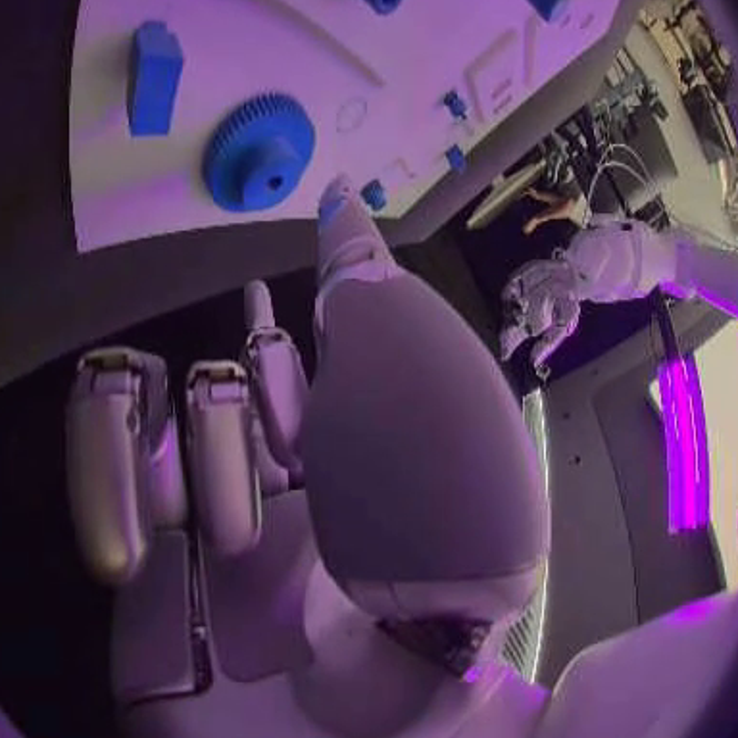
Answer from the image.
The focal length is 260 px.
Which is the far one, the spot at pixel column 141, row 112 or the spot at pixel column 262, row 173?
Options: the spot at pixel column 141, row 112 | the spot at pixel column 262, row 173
the spot at pixel column 262, row 173
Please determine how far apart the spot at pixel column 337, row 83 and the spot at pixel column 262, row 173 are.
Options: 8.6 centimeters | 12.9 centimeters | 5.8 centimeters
5.8 centimeters
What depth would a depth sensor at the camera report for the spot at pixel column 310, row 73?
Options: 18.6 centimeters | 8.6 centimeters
8.6 centimeters
